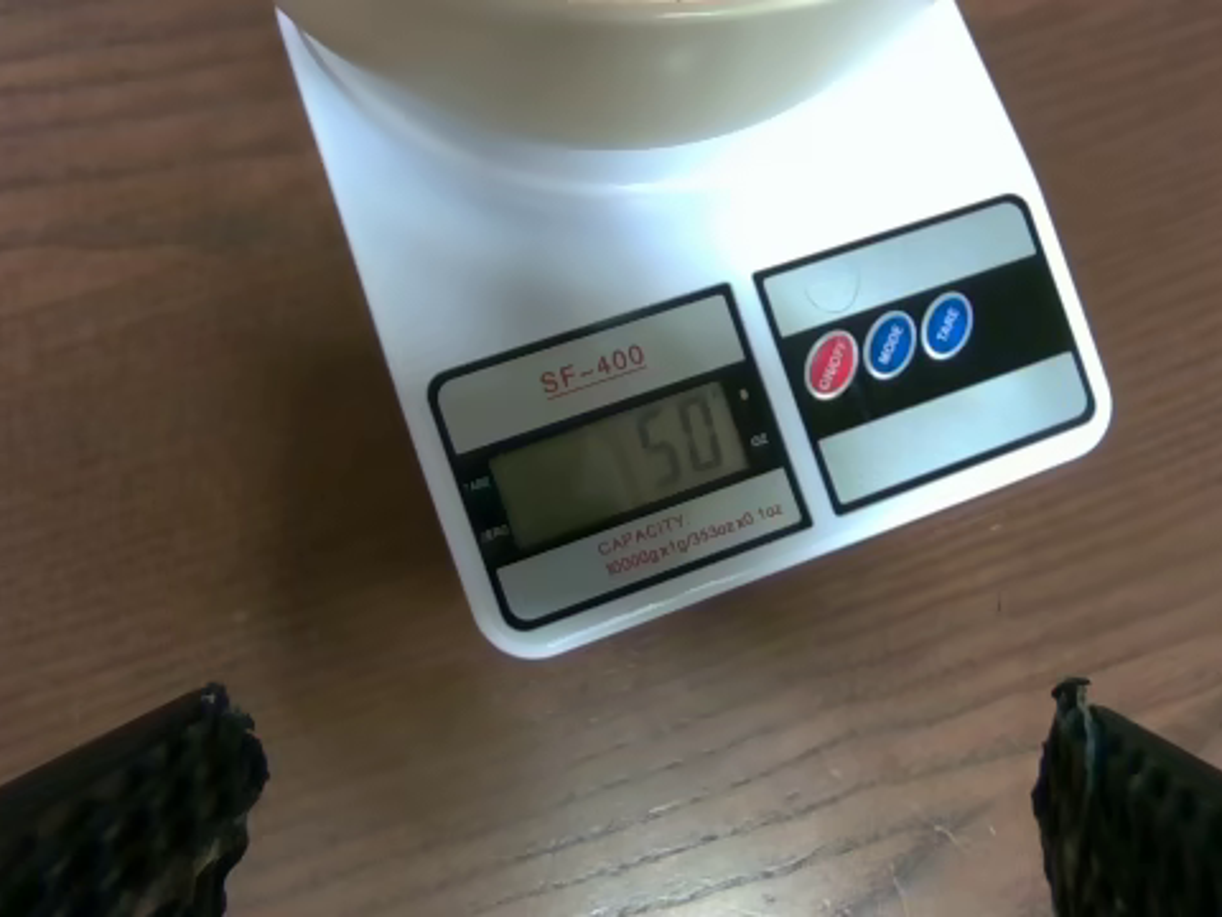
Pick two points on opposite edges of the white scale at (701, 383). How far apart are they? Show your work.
Physical span ≈ 14.7 cm
Edges: (382, 348), (1012, 129)
Span in pixels = √((1012 - 382)² + (348 - 129)²) = 667 px
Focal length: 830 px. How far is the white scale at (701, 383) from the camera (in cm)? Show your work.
Depth = focal length × physical span / span in pixels = 830 × 14.7 / 667 = 18.3 cm
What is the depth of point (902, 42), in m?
0.188
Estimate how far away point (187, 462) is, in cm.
18.1
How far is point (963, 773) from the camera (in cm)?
18.5
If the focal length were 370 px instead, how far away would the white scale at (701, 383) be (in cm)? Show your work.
Depth = focal length × physical span / span in pixels = 370 × 14.7 / 667 = 8.2 cm
